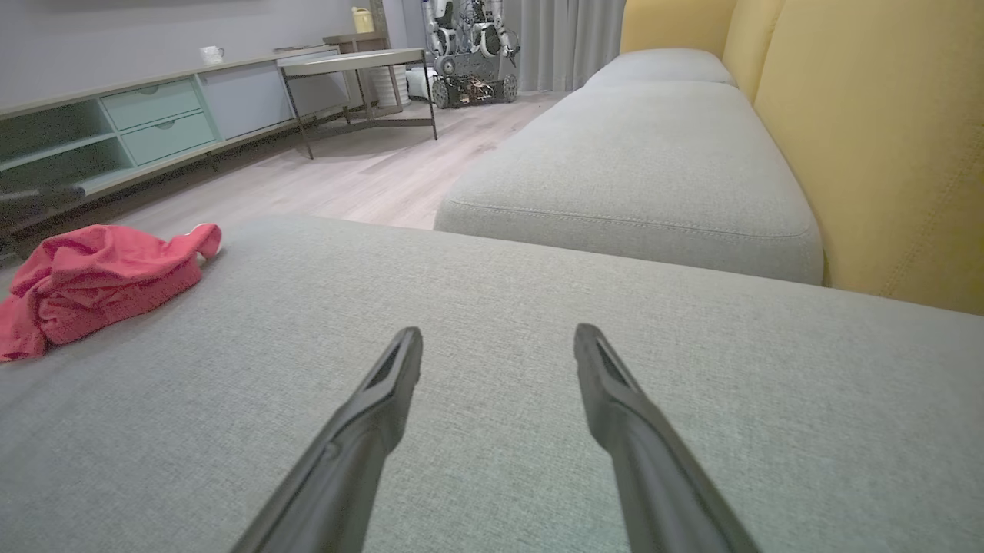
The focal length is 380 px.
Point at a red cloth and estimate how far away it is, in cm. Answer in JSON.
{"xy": [104, 271], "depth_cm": 29.4}
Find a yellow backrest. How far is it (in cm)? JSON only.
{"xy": [869, 100], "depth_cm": 45.5}
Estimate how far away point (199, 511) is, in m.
0.185
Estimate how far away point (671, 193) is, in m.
0.518
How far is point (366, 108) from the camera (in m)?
2.703
